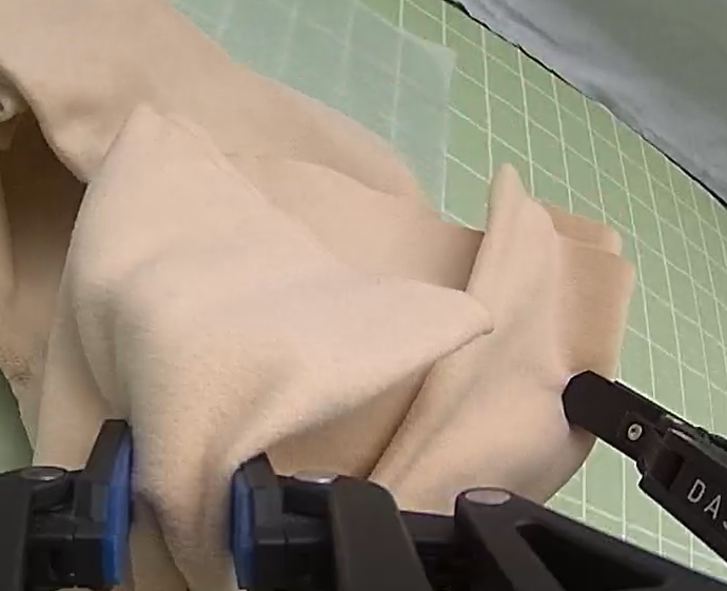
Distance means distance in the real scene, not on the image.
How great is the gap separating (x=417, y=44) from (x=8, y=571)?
1.639 feet

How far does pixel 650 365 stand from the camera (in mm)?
520

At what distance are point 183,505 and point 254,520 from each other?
2.7 centimetres

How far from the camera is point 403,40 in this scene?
51.7 cm

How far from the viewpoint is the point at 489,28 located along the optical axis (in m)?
0.608

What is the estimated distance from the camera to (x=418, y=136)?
0.474 m

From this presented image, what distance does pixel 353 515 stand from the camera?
0.096 metres

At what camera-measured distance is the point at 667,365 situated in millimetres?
536

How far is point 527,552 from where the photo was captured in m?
0.088

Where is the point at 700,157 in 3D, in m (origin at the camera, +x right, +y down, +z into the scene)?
(0.335, -0.127, 0.716)

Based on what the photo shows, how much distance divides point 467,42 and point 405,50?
0.279 ft

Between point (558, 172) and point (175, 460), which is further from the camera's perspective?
point (558, 172)

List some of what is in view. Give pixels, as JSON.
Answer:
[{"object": "beige garment", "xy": [235, 249]}]

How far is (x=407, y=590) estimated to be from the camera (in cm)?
7.8

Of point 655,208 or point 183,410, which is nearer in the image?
point 183,410

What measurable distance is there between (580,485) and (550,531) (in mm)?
347

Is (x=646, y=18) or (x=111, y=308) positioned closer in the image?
(x=111, y=308)

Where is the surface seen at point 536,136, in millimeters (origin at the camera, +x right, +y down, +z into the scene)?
(131, -114, 565)
